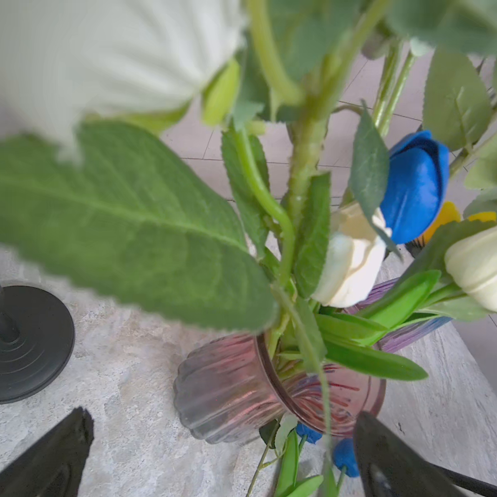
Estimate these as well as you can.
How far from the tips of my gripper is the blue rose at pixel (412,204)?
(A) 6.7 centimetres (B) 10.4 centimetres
(B) 10.4 centimetres

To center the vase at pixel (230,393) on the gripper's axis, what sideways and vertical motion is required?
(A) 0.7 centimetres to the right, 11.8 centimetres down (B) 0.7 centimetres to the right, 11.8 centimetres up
(A) 0.7 centimetres to the right, 11.8 centimetres down

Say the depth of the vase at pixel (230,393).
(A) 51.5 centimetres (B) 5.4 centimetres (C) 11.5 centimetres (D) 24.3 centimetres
(D) 24.3 centimetres

